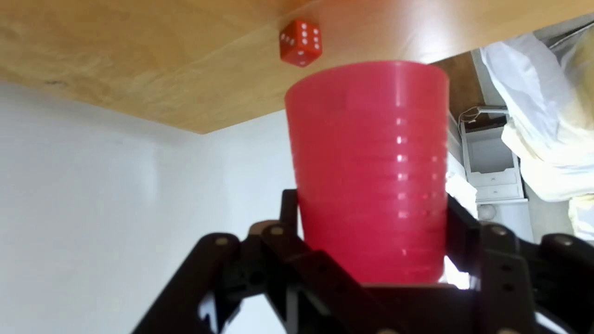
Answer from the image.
[request] Depth-wise, the spot at (324, 77) or the spot at (547, 215): which comes first?
[reply] spot at (324, 77)
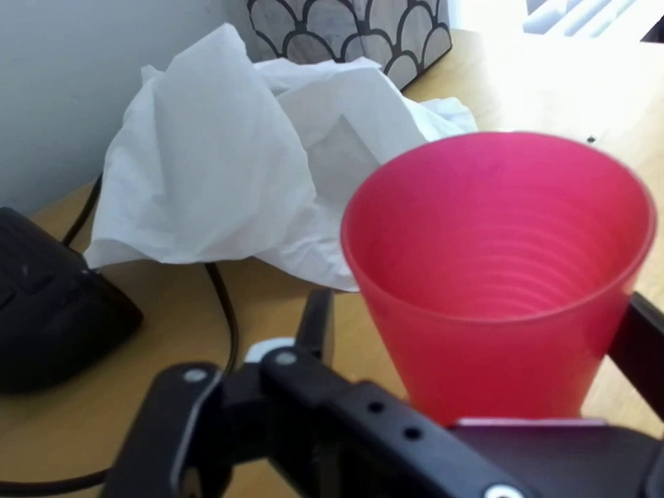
[request] Depth-wise, the spot at (23, 221) or the spot at (465, 61): which comes first?
[reply] spot at (23, 221)
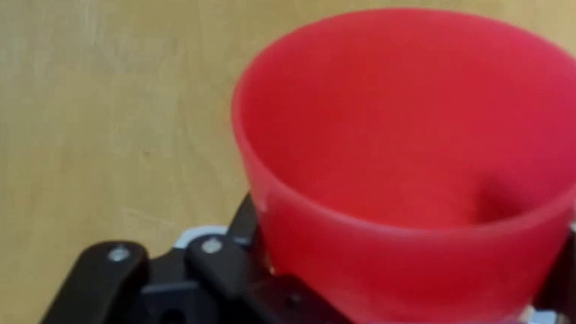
[request] Depth-wise, the spot at (381, 133) or the spot at (161, 212): which comes first?
[reply] spot at (381, 133)
